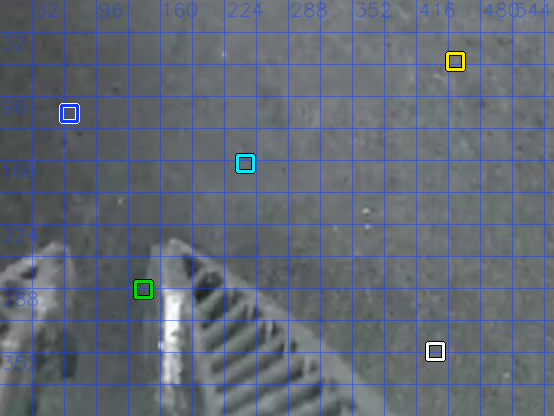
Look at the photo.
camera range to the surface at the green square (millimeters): 163
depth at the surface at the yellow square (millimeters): 195
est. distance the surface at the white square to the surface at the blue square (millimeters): 83
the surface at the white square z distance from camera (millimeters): 181
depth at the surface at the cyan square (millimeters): 175
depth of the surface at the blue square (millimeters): 164
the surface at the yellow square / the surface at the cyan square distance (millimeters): 52
